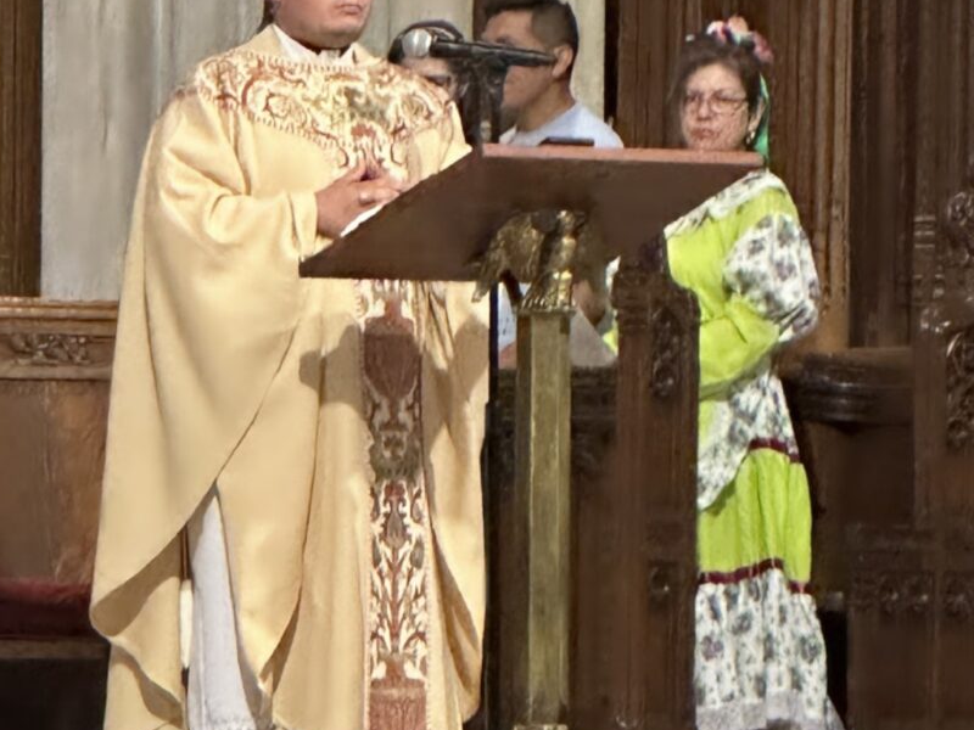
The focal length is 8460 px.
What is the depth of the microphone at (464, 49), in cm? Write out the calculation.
Edge pixels: (394, 43), (554, 59)
True span across the view ≈ 27.2 cm
Span in the image = sqrt((554 - 394)^2 + (59 - 43)^2) = 161 px
Distance = focal length * true span / span in the image = 8460 * 27.2 / 161 = 1429.3 cm
